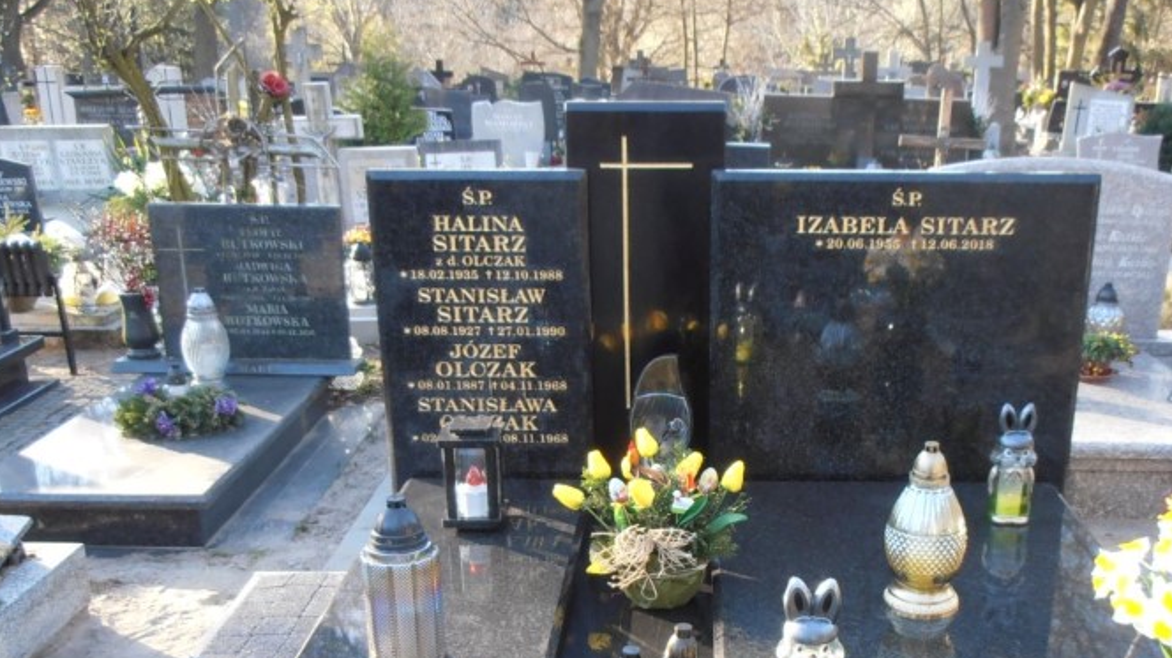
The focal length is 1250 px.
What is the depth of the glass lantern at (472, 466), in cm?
308.9
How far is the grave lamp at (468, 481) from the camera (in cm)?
308.9
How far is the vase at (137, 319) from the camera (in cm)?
523.4
